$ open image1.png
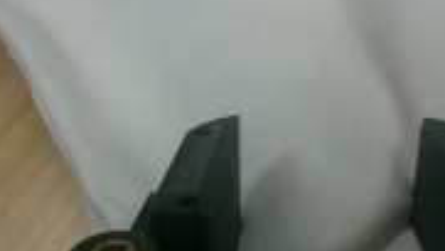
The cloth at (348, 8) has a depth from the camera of 0.124 metres.
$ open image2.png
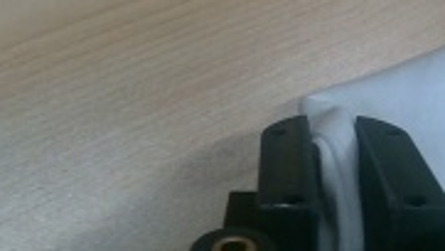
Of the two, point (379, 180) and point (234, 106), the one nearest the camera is point (379, 180).
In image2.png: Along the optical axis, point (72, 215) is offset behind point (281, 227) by 0.033 metres.
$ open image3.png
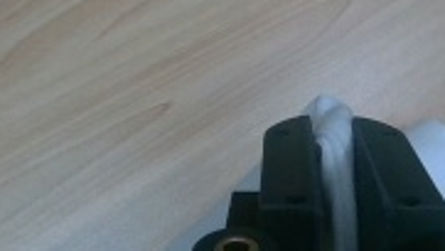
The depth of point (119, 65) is 0.235 metres.
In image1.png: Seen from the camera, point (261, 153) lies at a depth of 0.107 metres.
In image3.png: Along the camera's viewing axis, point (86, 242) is 0.201 metres out.
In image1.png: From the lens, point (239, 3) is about 0.135 metres away.
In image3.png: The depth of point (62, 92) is 0.230 metres.
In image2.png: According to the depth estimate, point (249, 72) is 0.125 metres from the camera.
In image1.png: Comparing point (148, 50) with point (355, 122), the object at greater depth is point (148, 50).
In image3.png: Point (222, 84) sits 0.229 metres from the camera.
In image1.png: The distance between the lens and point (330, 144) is 0.102 metres.
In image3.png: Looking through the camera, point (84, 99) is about 0.228 metres away.
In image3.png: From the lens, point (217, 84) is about 0.229 metres away.
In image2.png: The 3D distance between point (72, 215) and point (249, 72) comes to 0.050 metres.
